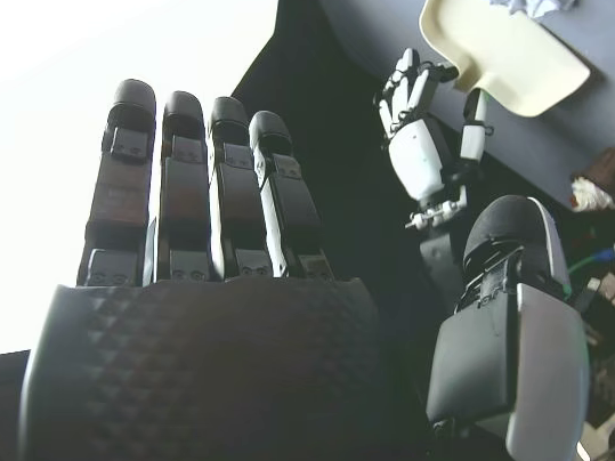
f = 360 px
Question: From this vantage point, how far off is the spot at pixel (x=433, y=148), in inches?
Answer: Estimated at 17 inches.

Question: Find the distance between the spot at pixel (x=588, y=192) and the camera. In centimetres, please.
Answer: Close to 44 centimetres.

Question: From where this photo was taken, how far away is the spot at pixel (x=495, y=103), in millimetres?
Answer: Somewhere near 546 millimetres.

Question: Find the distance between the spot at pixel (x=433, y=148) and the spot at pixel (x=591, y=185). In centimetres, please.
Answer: About 20 centimetres apart.

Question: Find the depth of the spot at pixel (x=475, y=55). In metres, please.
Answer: I'd say 0.47 metres.

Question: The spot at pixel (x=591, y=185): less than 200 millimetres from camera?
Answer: No.

